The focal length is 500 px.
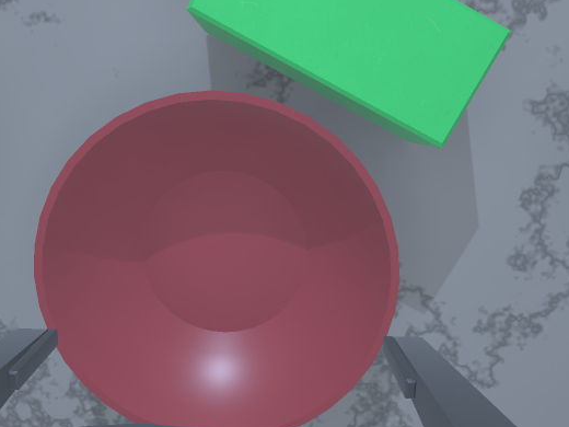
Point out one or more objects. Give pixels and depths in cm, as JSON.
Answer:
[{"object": "block", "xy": [351, 31], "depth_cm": 15.5}, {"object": "bowl", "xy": [217, 265], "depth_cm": 21.2}]

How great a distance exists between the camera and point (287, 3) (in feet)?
0.50

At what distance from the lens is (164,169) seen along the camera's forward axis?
0.20 meters

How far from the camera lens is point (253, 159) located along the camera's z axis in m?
0.20

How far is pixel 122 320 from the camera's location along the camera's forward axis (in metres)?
0.20

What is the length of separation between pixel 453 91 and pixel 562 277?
0.11 meters

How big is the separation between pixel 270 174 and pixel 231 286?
0.168 feet

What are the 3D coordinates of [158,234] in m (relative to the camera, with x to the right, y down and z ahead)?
(-0.053, 0.009, 0.208)

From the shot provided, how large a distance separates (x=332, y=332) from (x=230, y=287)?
1.82 inches

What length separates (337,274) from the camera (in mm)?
203

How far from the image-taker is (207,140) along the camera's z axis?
0.19 meters

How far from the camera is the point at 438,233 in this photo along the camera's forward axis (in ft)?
0.70

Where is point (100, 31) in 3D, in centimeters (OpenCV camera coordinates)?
(-7.4, -7.3, 19.6)

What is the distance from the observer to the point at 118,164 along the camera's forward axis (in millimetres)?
185
